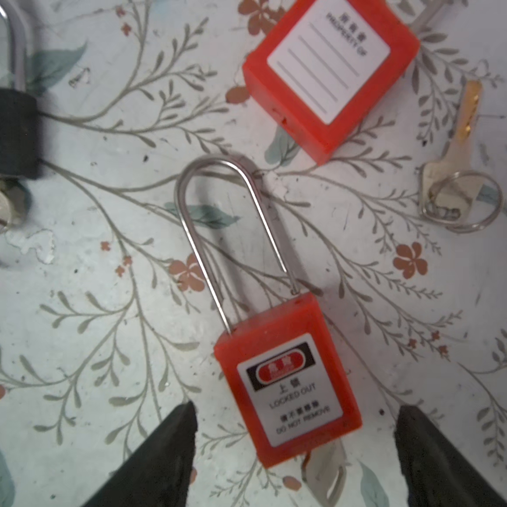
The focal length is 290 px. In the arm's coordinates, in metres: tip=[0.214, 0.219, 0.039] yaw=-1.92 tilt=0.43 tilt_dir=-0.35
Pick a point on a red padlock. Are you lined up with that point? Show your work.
Red padlock: at (288, 386)
Where the gripper would land: (294, 409)
Error right in the picture ≈ -0.003 m
Error up in the picture ≈ 0.008 m
Picture right, in the arm's axes = (cos(yaw), sin(yaw)) = (cos(-1.92), sin(-1.92)) = (-0.342, -0.940)
Picture up, in the arm's axes = (-sin(yaw), cos(yaw)) = (0.940, -0.342)
Move = error right · picture right + error up · picture up = -0.003 · (-0.342, -0.940) + 0.008 · (0.940, -0.342) = (0.009, 0.000) m
Goal = tip + move = (0.214, 0.219) + (0.009, 0.000) = (0.223, 0.219) m
Length of the move = √(0.009² + 0.000²) = 0.009 m
Lined up (within 0.02 m)? 0.009 < 0.02, so yes
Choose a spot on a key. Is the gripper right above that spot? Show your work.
Key: at (328, 477)
Where the gripper would land: (294, 409)
Error right in the picture ≈ 0.012 m
Error up in the picture ≈ -0.031 m
Picture right, in the arm's axes = (cos(yaw), sin(yaw)) = (cos(-1.92), sin(-1.92)) = (-0.342, -0.940)
Picture up, in the arm's axes = (-sin(yaw), cos(yaw)) = (0.940, -0.342)
Move = error right · picture right + error up · picture up = 0.012 · (-0.342, -0.940) + (-0.031) · (0.940, -0.342) = (-0.033, -0.001) m
Goal = tip + move = (0.214, 0.219) + (-0.033, -0.001) = (0.181, 0.218) m
Length of the move = √((-0.033)² + (-0.001)²) = 0.033 m
Lined up (within 0.02 m)? 0.033 ≥ 0.02, so no
